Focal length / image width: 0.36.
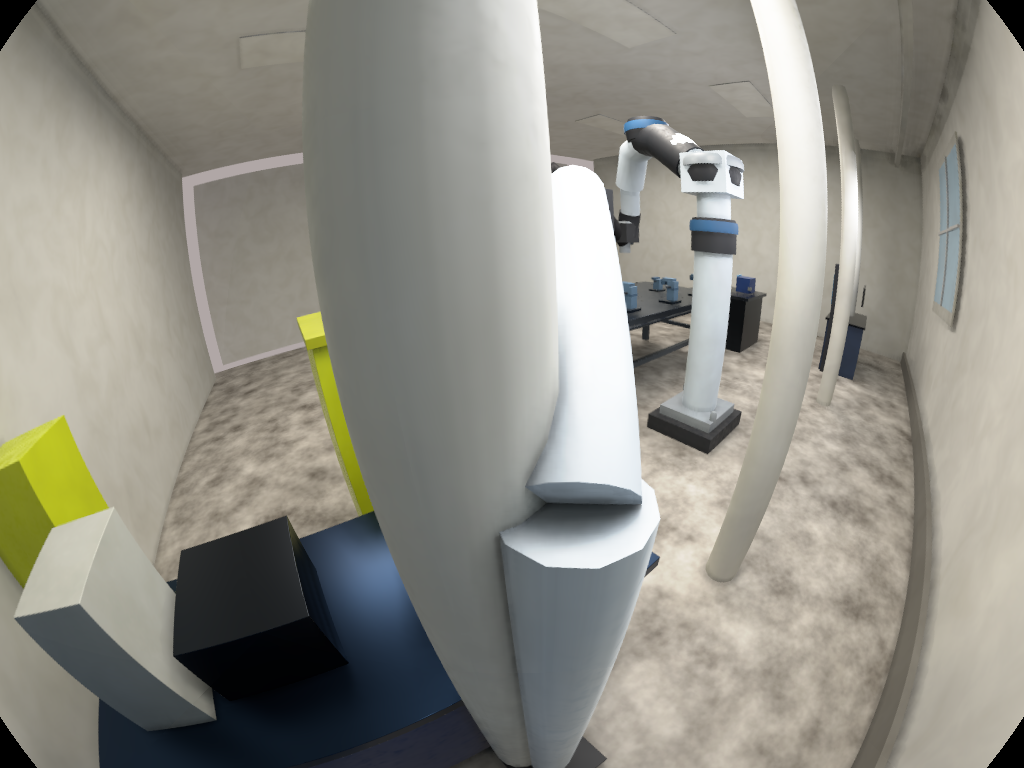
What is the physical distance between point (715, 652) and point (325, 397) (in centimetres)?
193.7

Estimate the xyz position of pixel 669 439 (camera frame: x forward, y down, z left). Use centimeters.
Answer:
(273.6, 44.3, -125.8)

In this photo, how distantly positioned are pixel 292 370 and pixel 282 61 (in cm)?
426.7

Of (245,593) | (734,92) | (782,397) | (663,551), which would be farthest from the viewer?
(734,92)

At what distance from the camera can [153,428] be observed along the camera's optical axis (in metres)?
2.148

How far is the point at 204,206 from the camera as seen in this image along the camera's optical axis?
4582 millimetres

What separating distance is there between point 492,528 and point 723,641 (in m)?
1.666

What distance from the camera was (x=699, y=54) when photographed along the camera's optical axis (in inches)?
90.85

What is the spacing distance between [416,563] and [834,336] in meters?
4.133

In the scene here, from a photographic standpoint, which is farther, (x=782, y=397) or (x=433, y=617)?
(x=782, y=397)

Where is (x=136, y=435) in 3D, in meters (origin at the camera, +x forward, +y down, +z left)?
(1.796, 0.406, 2.958)

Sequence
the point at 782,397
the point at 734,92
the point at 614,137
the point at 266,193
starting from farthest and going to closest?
the point at 614,137
the point at 266,193
the point at 734,92
the point at 782,397

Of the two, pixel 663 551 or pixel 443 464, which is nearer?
pixel 443 464

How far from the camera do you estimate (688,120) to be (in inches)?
175.94

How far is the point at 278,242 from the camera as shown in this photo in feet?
18.818

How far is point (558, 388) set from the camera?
0.937ft

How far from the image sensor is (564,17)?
6.484 ft

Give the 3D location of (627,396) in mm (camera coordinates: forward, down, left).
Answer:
(294, 10, -95)

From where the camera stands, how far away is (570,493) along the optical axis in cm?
26.5

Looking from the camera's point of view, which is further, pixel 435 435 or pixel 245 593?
pixel 245 593

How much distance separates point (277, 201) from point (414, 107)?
7.685 m

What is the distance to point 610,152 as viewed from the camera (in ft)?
24.249

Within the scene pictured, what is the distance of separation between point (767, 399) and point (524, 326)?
1309 millimetres
